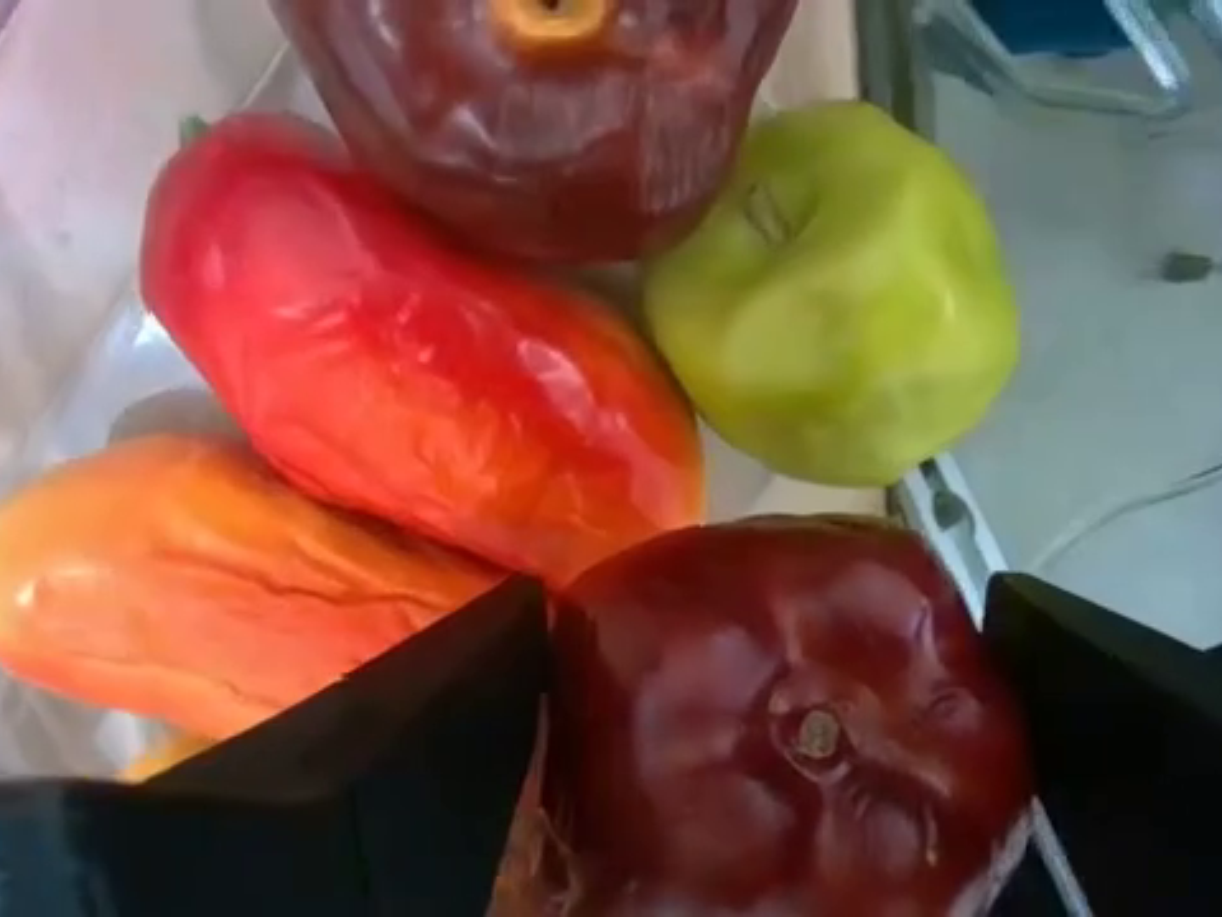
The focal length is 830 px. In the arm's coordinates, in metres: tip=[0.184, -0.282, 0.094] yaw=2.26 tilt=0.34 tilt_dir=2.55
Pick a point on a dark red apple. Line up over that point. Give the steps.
Dark red apple: pixel (793, 727)
Going straight down, the gripper lands at: (781, 611)
Offset right in the image: about -0.010 m
Offset up in the image: about -0.001 m
Image right, in the arm's axes = (cos(yaw), sin(yaw)) = (cos(2.26), sin(2.26)) = (-0.636, 0.772)
Image up, in the arm's axes = (-sin(yaw), cos(yaw)) = (-0.772, -0.636)
Move = offset right * image right + offset up * image up = -0.010 * (-0.636, 0.772) + (-0.001) * (-0.772, -0.636) = (0.007, -0.007) m
Target = tip + move = (0.184, -0.282) + (0.007, -0.007) = (0.191, -0.289) m
Distance to move = sqrt(0.007^2 + (-0.007)^2) = 0.010 m
Already lined up (within 0.02 m)? 0.010 < 0.02, so yes
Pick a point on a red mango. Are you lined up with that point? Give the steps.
Red mango: pixel (408, 370)
Going straight down, the gripper lands at: (781, 611)
Offset right in the image: about -0.045 m
Offset up in the image: about 0.028 m
Image right, in the arm's axes = (cos(yaw), sin(yaw)) = (cos(2.26), sin(2.26)) = (-0.636, 0.772)
Image up, in the arm's axes = (-sin(yaw), cos(yaw)) = (-0.772, -0.636)
Move = offset right * image right + offset up * image up = -0.045 * (-0.636, 0.772) + 0.028 * (-0.772, -0.636) = (0.007, -0.053) m
Target = tip + move = (0.184, -0.282) + (0.007, -0.053) = (0.191, -0.335) m
Distance to move = sqrt(0.007^2 + (-0.053)^2) = 0.053 m
Lined up (within 0.02 m)? 0.053 >= 0.02, so no
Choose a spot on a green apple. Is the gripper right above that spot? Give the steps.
Green apple: pixel (841, 291)
Going straight down, the gripper lands at: (781, 611)
Offset right in the image: about 0.024 m
Offset up in the image: about 0.040 m
Image right, in the arm's axes = (cos(yaw), sin(yaw)) = (cos(2.26), sin(2.26)) = (-0.636, 0.772)
Image up, in the arm's axes = (-sin(yaw), cos(yaw)) = (-0.772, -0.636)
Move = offset right * image right + offset up * image up = 0.024 * (-0.636, 0.772) + 0.040 * (-0.772, -0.636) = (-0.046, -0.007) m
Target = tip + move = (0.184, -0.282) + (-0.046, -0.007) = (0.138, -0.289) m
Distance to move = sqrt((-0.046)^2 + (-0.007)^2) = 0.047 m
Lined up (within 0.02 m)? 0.047 >= 0.02, so no
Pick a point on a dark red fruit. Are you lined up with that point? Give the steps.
Dark red fruit: pixel (533, 103)
Going straight down, the gripper lands at: (781, 611)
Offset right in the image: about -0.025 m
Offset up in the image: about 0.065 m
Image right, in the arm's axes = (cos(yaw), sin(yaw)) = (cos(2.26), sin(2.26)) = (-0.636, 0.772)
Image up, in the arm's axes = (-sin(yaw), cos(yaw)) = (-0.772, -0.636)
Move = offset right * image right + offset up * image up = -0.025 * (-0.636, 0.772) + 0.065 * (-0.772, -0.636) = (-0.034, -0.061) m
Target = tip + move = (0.184, -0.282) + (-0.034, -0.061) = (0.150, -0.343) m
Distance to move = sqrt((-0.034)^2 + (-0.061)^2) = 0.070 m
Lined up (within 0.02 m)? 0.070 >= 0.02, so no
